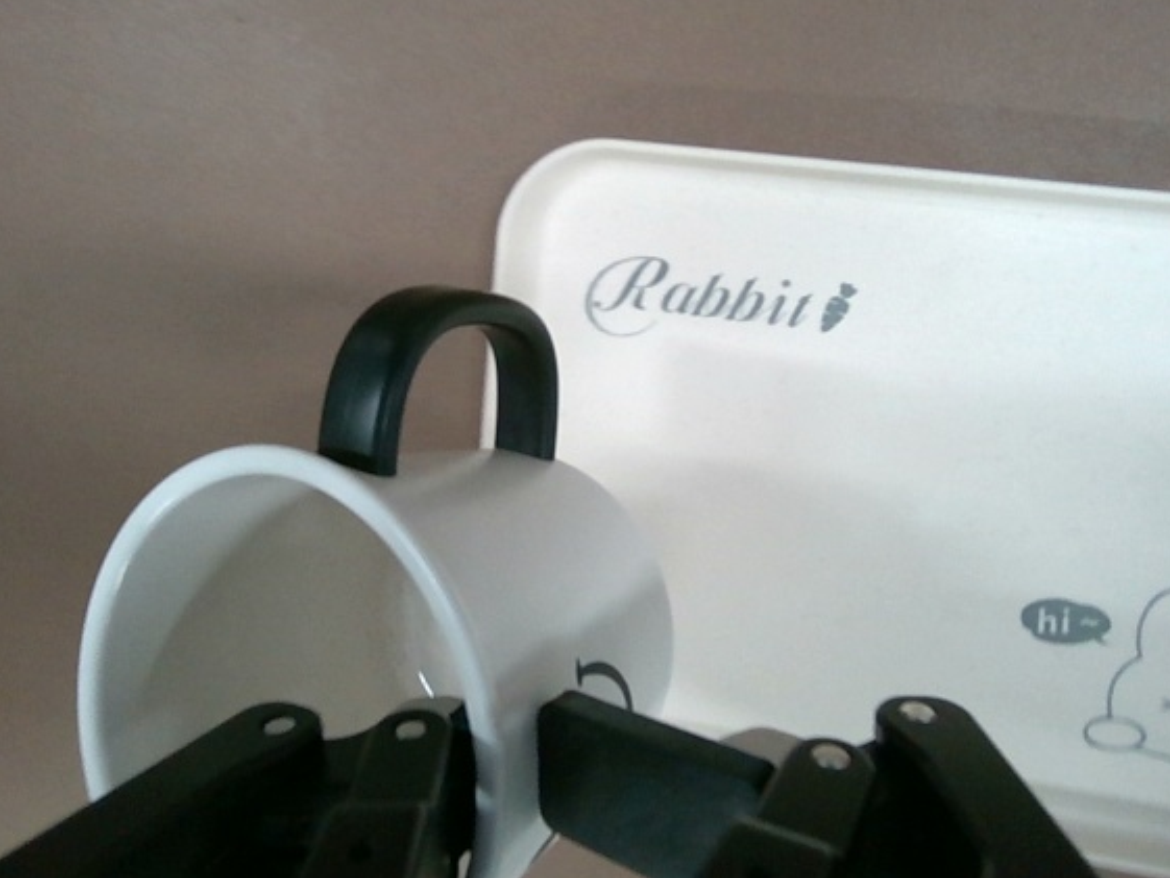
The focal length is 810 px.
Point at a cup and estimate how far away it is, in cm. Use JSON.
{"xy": [349, 580], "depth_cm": 19.5}
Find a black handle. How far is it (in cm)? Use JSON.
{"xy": [399, 328], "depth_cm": 13.7}
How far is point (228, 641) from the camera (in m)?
0.168
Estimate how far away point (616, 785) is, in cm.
11.4
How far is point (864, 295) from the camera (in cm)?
26.3
